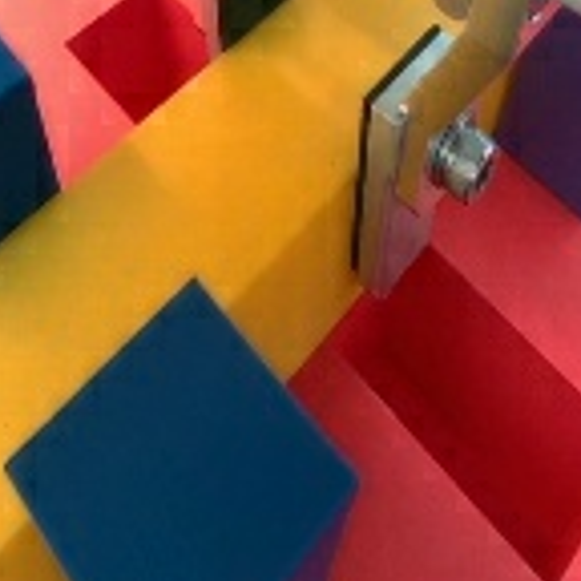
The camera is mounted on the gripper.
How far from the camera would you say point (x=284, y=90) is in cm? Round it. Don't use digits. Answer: Thirteen centimetres
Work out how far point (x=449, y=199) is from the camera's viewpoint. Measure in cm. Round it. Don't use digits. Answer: Seventeen centimetres
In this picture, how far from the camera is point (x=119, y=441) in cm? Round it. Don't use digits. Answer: Eight centimetres
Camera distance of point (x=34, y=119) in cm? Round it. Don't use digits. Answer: Eleven centimetres
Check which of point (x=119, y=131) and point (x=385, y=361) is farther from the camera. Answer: Point (x=385, y=361)
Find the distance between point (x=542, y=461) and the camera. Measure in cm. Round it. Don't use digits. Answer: Sixteen centimetres
